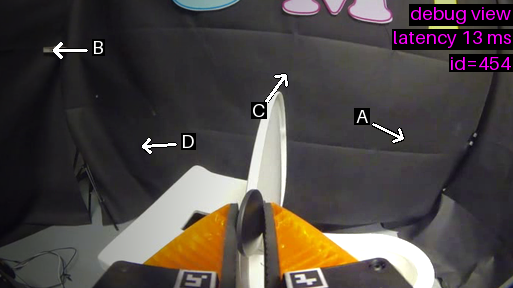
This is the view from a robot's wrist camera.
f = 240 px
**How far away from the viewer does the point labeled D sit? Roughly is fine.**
90 cm

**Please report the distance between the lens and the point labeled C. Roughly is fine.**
70 cm

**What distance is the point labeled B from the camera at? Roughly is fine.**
65 cm

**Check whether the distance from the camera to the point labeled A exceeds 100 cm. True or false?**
false

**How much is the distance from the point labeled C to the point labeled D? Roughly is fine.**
63 cm

